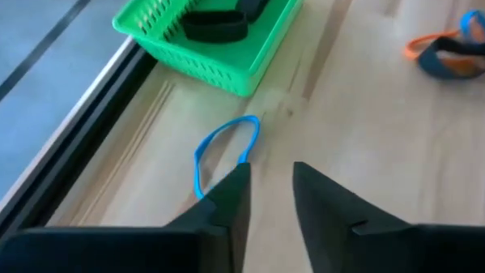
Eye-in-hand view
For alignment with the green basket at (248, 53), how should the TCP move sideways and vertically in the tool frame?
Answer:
1.3 cm left; 4.0 cm up
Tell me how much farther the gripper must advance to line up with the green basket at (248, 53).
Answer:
Around 14.4 cm
